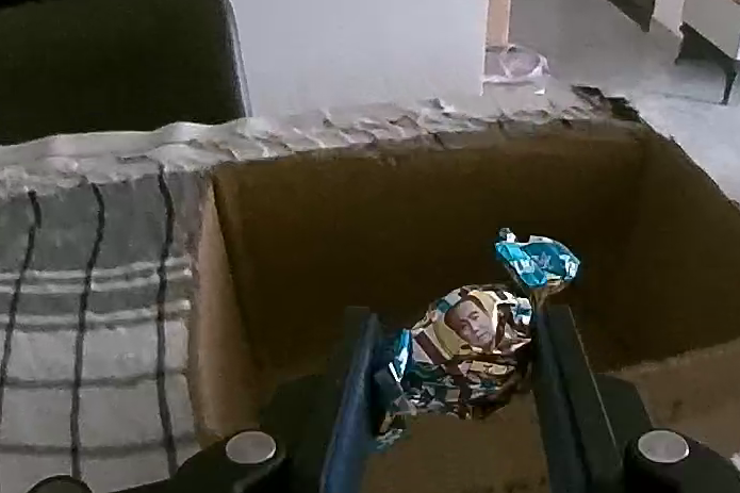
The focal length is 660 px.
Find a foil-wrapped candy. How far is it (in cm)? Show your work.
Pixel: (459, 360)
Endpoints: (432, 303), (516, 393)
Size in the image = sqrt((516 - 432)^2 + (393 - 303)^2) = 123 px
Actual size ≈ 2.3 cm
Distance = focal length * actual size / size in the image = 660 * 2.3 / 123 = 12.3 cm
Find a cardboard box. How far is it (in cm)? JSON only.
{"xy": [684, 298], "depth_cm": 32.1}
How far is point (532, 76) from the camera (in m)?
1.832
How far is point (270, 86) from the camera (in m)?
1.432
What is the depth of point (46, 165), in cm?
53.3
